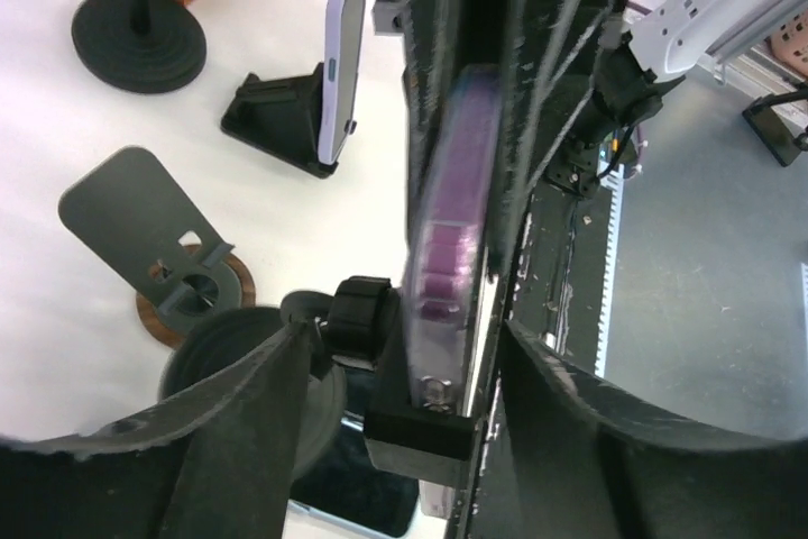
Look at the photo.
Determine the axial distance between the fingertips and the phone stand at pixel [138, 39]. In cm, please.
36.8 centimeters
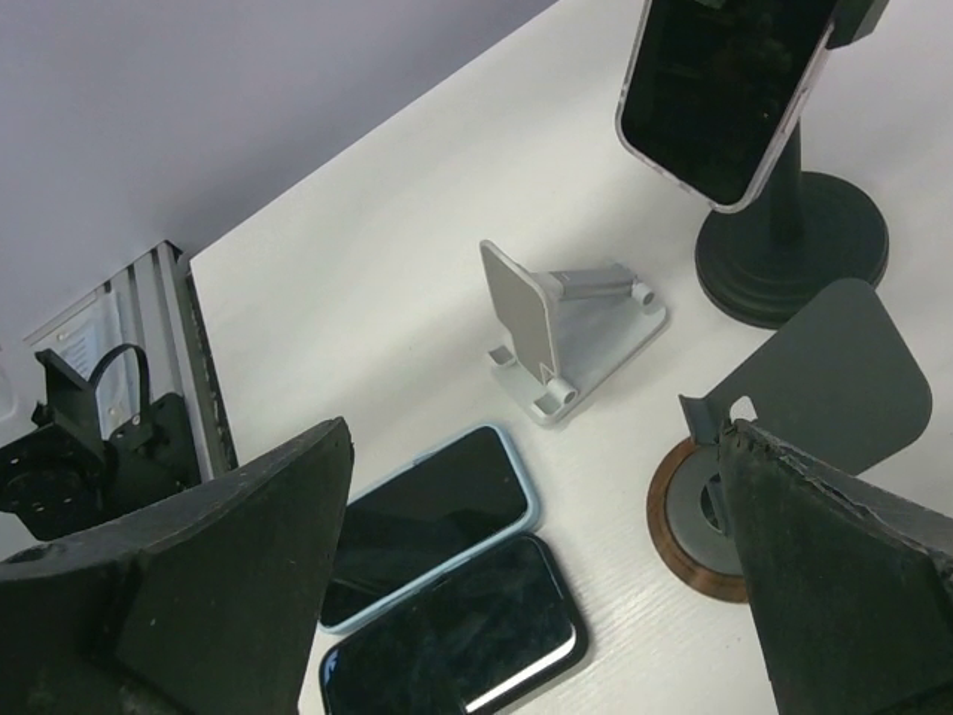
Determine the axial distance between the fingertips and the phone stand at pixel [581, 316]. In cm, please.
20.8 centimeters
